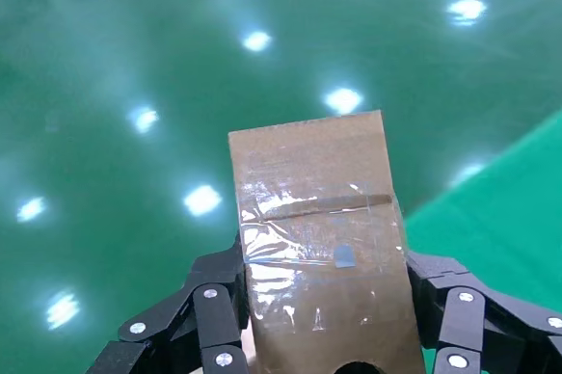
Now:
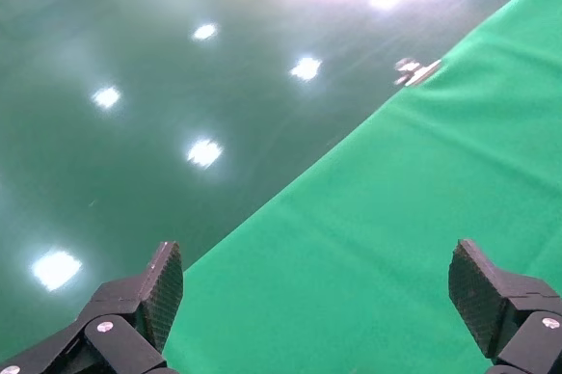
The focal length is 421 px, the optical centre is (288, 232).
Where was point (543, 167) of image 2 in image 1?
out of view
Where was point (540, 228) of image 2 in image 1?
out of view
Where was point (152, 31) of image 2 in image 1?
out of view
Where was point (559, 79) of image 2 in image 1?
out of view
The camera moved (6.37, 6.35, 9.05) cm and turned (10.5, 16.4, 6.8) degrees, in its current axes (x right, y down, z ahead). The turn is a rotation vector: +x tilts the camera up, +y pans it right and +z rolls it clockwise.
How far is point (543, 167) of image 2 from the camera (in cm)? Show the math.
Same point in image 1: out of view, so can't triangulate
Depth ≈ 53.1 cm
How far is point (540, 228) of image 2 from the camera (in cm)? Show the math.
Same point in image 1: out of view, so can't triangulate
Depth ≈ 48.9 cm
